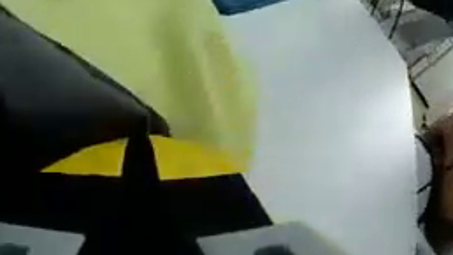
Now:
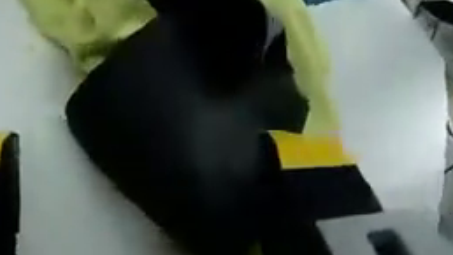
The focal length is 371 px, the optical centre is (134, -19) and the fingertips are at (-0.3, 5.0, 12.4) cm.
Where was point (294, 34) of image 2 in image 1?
[185, 61]
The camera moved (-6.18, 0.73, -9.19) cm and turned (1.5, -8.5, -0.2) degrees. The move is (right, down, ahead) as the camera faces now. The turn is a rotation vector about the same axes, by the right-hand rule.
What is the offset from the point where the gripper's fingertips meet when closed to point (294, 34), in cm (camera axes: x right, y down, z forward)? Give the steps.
In image 1: (185, 61)
Lens distortion: significant, but it mostly cancels in the depth
Corrected for the turn = (185, 61) rotated by (-1.5, 8.5, 0.2) degrees = (243, 74)
Parallax in x = 243 - 294 = -51 px
Pixels from centre = 243 - 134 = 109 px
Depth = (focal length · move right - pixels from centre · move ahead) / parallax = (371 · (-6.18) - 109 · (-9.19)) / (-51) = (-2292.78 - (-1001.71)) / (-51) = -1291.07 / (-51) = 25.3 cm
Right of the camera ≈ 11.7 cm
Down from the camera ≈ 3.9 cm
Offset = (right, down, depth) - fingertips = (11.7, 3.9, 25.3) - (-0.3, 5.0, 12.4) = (12.0, -1.1, 12.9) cm
Would closing now pinch that exact spot? no
